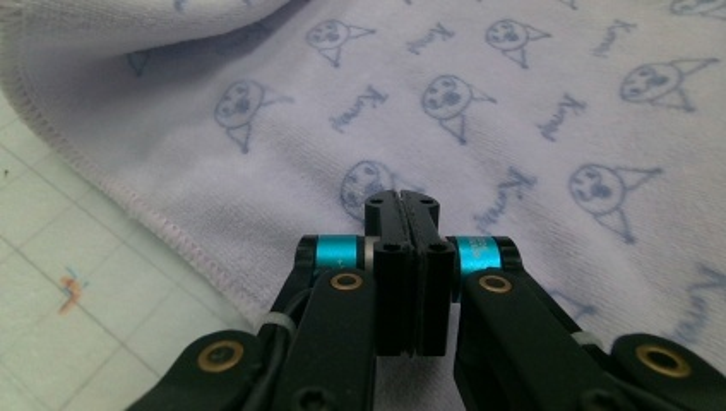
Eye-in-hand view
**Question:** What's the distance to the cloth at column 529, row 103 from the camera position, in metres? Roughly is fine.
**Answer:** 0.14 m

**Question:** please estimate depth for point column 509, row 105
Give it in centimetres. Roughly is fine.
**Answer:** 14 cm

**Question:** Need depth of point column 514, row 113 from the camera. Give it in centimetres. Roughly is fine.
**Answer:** 14 cm

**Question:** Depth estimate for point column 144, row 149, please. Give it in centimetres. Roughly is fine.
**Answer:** 11 cm

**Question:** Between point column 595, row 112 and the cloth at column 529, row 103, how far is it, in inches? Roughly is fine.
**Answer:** 1 in

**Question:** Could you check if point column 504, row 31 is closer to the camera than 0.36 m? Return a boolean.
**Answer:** true

